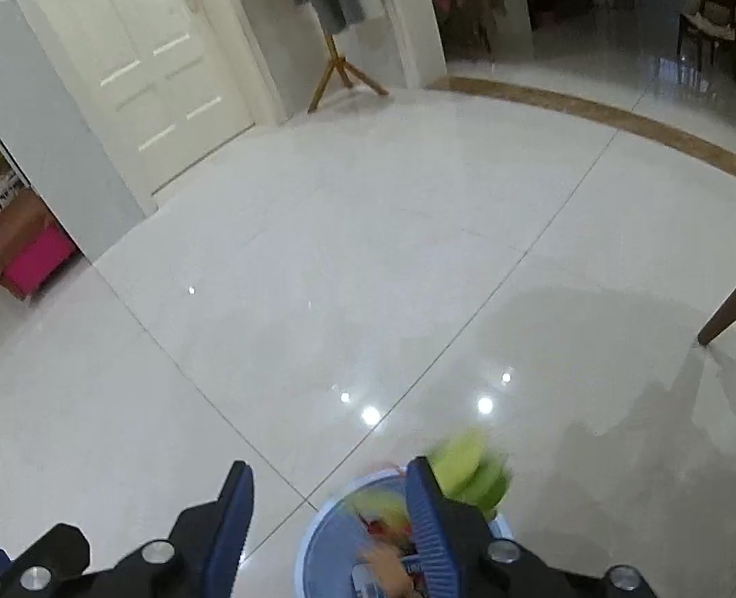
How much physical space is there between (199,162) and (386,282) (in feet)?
4.930

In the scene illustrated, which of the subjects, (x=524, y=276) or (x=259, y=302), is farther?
(x=259, y=302)

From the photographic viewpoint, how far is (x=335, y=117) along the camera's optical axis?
1.973 m

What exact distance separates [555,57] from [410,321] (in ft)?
7.808

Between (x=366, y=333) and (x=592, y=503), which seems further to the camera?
(x=366, y=333)

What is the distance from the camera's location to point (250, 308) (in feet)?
3.599

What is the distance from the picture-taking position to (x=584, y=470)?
626 millimetres

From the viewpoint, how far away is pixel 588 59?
217.8 cm

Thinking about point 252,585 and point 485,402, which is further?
point 485,402

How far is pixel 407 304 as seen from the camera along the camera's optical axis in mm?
986

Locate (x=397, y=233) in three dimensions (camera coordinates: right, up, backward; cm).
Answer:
(8.4, 18.3, -118.1)

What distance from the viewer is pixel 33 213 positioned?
4.868 ft

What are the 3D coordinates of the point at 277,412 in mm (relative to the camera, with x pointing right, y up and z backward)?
(-187, -234, -847)

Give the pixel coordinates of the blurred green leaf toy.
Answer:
[467, 479]

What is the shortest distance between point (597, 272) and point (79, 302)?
1753 millimetres

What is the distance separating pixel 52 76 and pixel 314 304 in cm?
144.9

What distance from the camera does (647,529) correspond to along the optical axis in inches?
20.52

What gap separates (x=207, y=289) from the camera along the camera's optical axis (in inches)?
47.47
